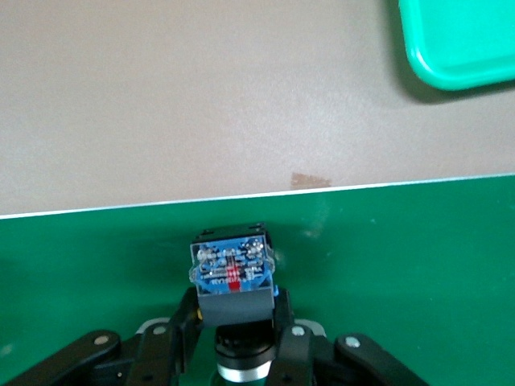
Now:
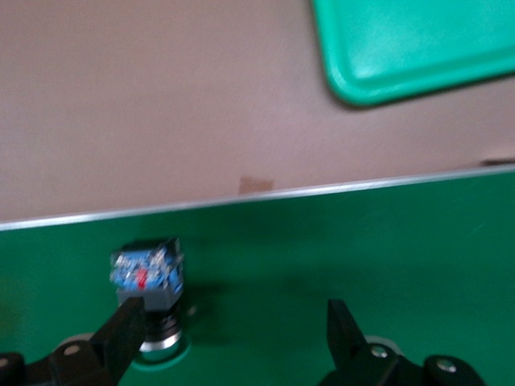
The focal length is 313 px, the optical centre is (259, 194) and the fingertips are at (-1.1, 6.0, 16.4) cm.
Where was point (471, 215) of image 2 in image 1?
out of view
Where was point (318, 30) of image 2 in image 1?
[398, 6]
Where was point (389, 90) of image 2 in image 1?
[477, 76]
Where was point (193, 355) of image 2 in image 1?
out of view
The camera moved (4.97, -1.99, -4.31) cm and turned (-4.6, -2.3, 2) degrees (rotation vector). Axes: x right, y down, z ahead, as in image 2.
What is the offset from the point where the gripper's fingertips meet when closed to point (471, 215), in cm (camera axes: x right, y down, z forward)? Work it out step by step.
In image 1: out of view, so can't triangulate
Depth ≈ 18.8 cm
Right of the camera ≈ 12.9 cm
Down from the camera ≈ 1.3 cm
Offset = (right, down, depth) − fingertips = (12.9, 1.3, 18.8) − (-1.1, 6.0, 16.4) = (14.0, -4.7, 2.4) cm
Is that point where the fingertips would close? no
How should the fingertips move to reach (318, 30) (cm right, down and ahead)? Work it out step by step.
In image 1: (398, 6)
Lens distortion: small
Corrected for the turn = (398, 6) rotated by (4.6, 2.3, -2) degrees = (414, -40)
Shift in x = 414 − 318 = 96 px
Pixels from centre = 414 − 259 = 155 px
Depth = (focal length × move right − pixels from centre × move ahead) / shift = (313 × 4.97 − 155 × (-4.31)) / 96 = (1555.61 − (-668.05)) / 96 = 2223.66 / 96 = 23.2 cm
Right of the camera = (x − centre x) × depth / focal length = (318 − 259) × 23.2 / 313 = 4.4 cm
Down from the camera = (y − centre y) × depth / focal length = (30 − 194) × 23.2 / 313 = -12.2 cm
Offset = (right, down, depth) − fingertips = (4.4, -12.2, 23.2) − (-1.1, 6.0, 16.4) = (5.5, -18.2, 6.8) cm
Is that point where the fingertips would close? no
